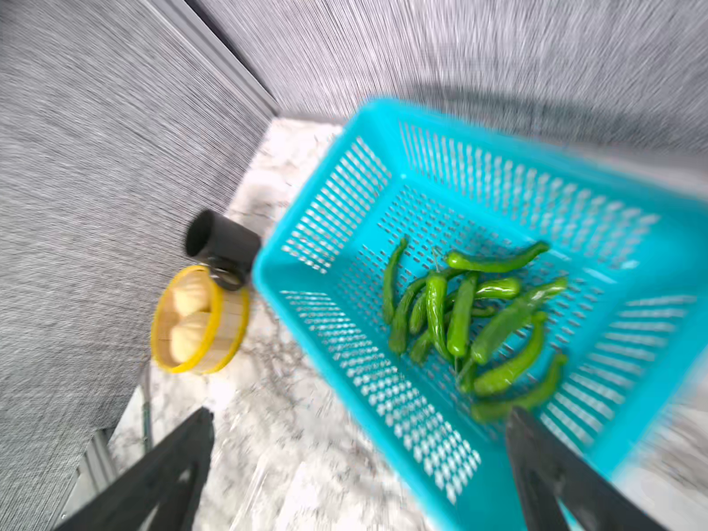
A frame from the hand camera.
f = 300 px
### If the gripper moves 60 cm in the direction it points, is it still short of the teal basket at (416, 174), or not?
No

### What is the two-direction offset between the gripper axis and the teal basket? (Unit: cm)
Right: 7.4 cm, up: 0.2 cm

### Would you need to slide right to line up with the gripped pepper at (404, 240)?
Yes

